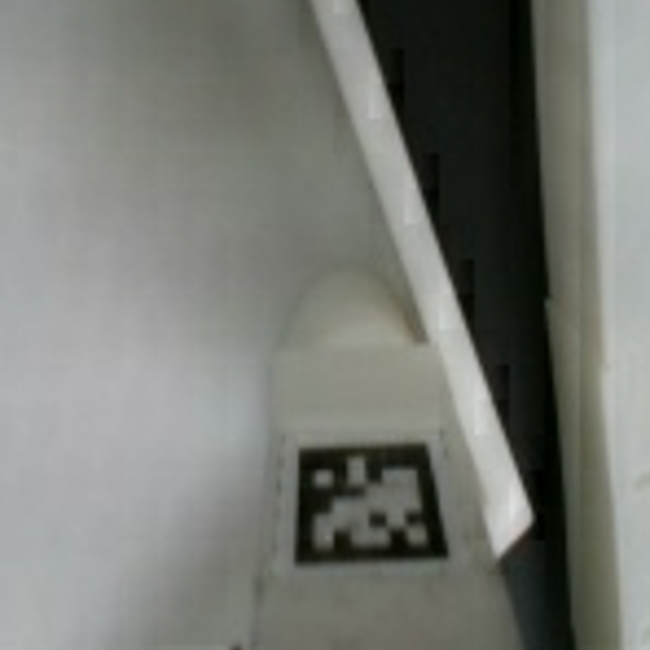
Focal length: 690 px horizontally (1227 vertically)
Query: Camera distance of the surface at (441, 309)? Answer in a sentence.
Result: The surface at (441, 309) is at a depth of 13.2 cm.
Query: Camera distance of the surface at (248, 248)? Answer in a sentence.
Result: The surface at (248, 248) is at a depth of 15.3 cm.
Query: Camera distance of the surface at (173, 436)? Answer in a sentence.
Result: The surface at (173, 436) is at a depth of 15.9 cm.
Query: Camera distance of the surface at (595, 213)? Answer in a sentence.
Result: The surface at (595, 213) is at a depth of 12.8 cm.
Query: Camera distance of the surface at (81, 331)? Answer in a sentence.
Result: The surface at (81, 331) is at a depth of 15.4 cm.
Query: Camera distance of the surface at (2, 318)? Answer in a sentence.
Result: The surface at (2, 318) is at a depth of 15.3 cm.
